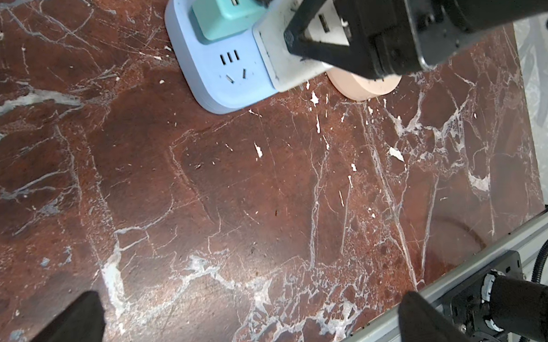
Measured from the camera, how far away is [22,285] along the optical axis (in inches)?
7.24

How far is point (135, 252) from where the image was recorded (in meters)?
0.219

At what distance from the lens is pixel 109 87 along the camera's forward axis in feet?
0.681

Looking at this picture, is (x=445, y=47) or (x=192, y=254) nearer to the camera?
(x=445, y=47)

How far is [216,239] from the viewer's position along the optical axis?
25.2 cm

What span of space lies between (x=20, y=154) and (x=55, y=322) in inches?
5.82

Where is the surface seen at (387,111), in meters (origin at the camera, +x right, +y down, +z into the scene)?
(0.133, -0.068, 0.375)

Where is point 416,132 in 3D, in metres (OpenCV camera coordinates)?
(0.179, -0.048, 0.406)

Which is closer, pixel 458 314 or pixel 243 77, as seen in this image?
pixel 243 77

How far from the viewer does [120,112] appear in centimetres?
21.2

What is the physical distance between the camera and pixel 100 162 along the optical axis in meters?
0.205

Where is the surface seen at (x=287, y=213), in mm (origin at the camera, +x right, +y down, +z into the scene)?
(11, 35, 291)

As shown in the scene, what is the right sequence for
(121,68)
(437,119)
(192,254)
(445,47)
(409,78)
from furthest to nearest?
(437,119), (409,78), (192,254), (121,68), (445,47)

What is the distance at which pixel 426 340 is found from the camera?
0.298 ft

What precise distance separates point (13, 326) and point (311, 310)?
0.224m

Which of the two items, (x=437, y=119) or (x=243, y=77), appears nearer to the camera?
(x=243, y=77)

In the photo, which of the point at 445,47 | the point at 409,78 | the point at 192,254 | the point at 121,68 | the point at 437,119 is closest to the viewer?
the point at 445,47

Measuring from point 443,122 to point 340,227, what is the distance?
233 mm

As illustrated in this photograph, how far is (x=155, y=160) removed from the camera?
0.226 metres

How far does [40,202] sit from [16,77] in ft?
0.242

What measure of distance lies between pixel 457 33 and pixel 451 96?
36.6 cm

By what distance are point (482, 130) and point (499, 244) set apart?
16.1 centimetres

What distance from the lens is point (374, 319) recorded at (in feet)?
1.152
